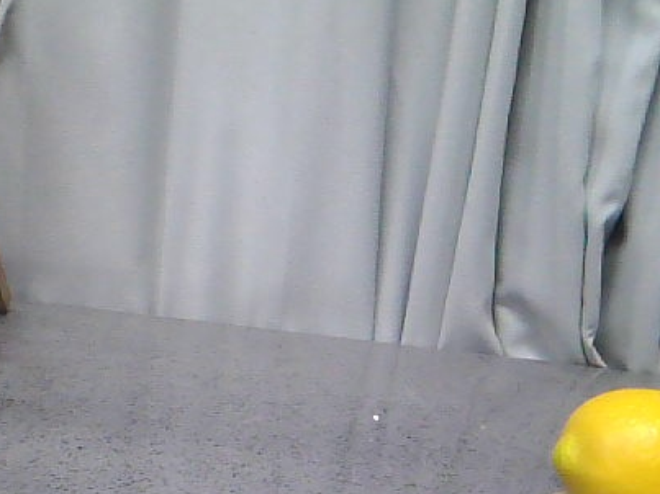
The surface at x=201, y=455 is 0.0cm above the counter.
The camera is 18.0cm above the counter.
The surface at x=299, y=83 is 20.8cm above the counter.
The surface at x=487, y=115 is 19.9cm above the counter.
